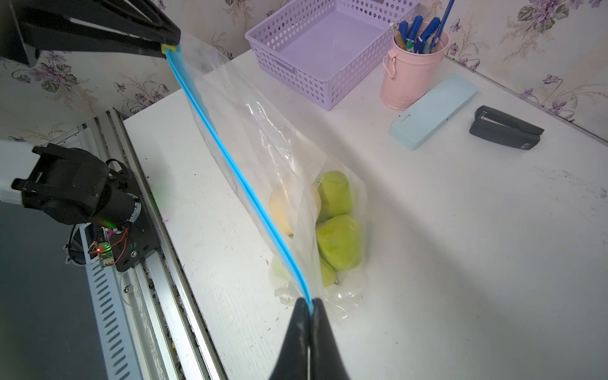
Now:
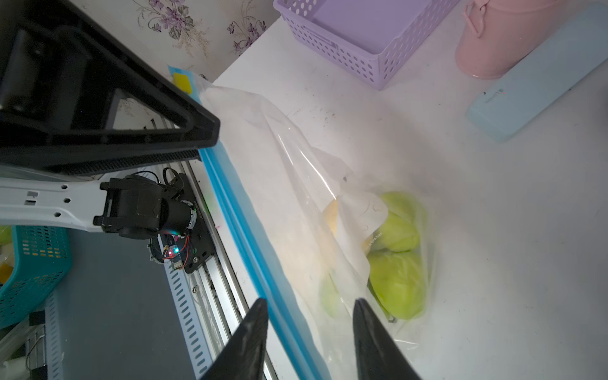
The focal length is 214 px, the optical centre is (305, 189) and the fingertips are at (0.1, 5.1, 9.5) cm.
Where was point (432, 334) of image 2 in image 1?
[371, 293]
